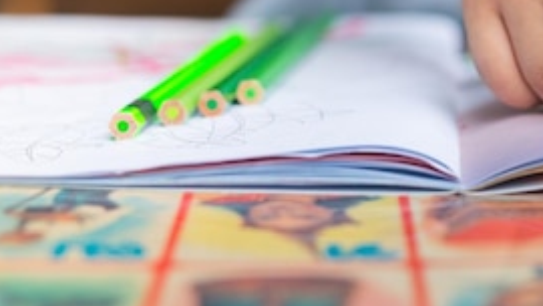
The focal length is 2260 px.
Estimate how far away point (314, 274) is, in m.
0.494
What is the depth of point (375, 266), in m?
0.501
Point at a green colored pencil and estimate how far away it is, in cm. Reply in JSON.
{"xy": [169, 87], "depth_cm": 61.2}
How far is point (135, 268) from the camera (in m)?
0.496
